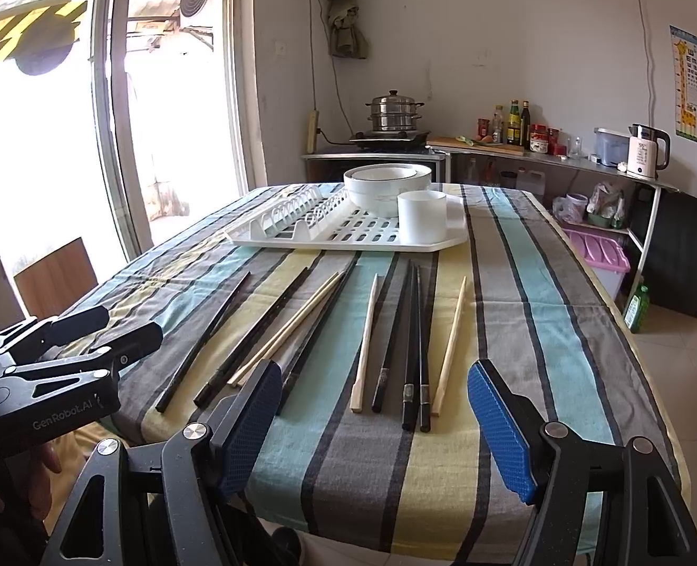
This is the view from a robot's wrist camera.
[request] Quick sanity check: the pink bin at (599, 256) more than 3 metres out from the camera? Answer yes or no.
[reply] No.
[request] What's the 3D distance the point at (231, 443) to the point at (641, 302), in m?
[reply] 1.688
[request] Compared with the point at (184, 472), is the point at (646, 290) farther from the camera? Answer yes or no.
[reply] Yes.
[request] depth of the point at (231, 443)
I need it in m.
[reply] 0.073
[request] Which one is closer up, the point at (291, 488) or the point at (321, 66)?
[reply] point at (291, 488)
